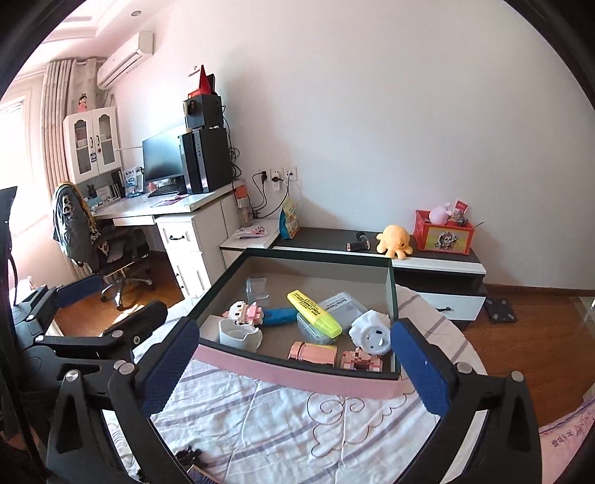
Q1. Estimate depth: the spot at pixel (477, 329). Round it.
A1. 40 inches

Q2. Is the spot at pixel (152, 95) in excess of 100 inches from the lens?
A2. No

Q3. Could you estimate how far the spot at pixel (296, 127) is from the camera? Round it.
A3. 47 inches

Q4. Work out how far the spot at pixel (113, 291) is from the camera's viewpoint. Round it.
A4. 63 inches

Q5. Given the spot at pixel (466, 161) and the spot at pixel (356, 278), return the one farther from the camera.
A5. The spot at pixel (466, 161)

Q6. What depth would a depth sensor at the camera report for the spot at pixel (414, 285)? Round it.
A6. 41 inches

